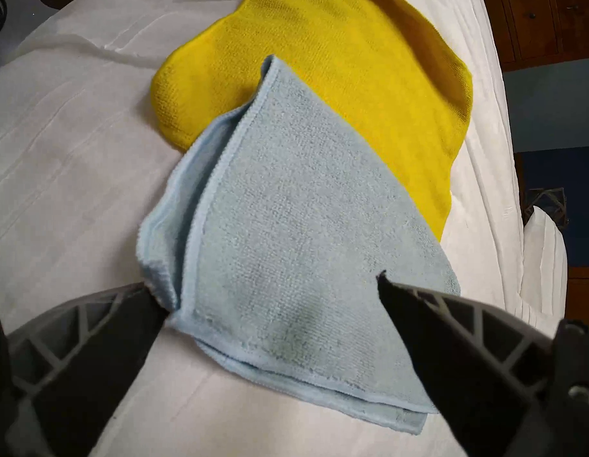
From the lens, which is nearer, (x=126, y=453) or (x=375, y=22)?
(x=126, y=453)

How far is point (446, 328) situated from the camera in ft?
0.259

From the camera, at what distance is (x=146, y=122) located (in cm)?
15.3

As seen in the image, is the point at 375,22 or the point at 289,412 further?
the point at 375,22

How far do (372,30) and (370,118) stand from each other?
8.7 centimetres

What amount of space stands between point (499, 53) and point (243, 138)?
196.7cm

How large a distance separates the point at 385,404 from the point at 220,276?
0.503 feet

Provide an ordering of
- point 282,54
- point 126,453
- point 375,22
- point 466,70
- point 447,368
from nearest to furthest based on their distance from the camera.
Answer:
point 447,368, point 126,453, point 282,54, point 375,22, point 466,70

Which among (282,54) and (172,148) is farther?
(282,54)

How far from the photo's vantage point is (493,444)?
5.9cm

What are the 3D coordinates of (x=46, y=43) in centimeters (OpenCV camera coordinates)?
(-22.8, -16.7, 23.2)

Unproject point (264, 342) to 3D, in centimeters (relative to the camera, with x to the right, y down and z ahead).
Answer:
(-1.3, 4.9, 13.7)

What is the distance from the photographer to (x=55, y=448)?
51 mm

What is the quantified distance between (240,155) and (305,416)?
0.428ft

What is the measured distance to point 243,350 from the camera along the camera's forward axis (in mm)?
130

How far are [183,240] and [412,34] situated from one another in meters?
0.274

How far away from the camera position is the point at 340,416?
0.172 m

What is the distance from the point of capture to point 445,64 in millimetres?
277

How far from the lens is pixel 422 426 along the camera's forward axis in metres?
0.245

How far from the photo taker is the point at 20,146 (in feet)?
0.497

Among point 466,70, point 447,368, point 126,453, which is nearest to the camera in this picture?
point 447,368

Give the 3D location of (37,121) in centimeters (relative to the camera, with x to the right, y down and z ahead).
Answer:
(-15.6, -6.3, 16.3)

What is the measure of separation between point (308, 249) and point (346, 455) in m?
0.124
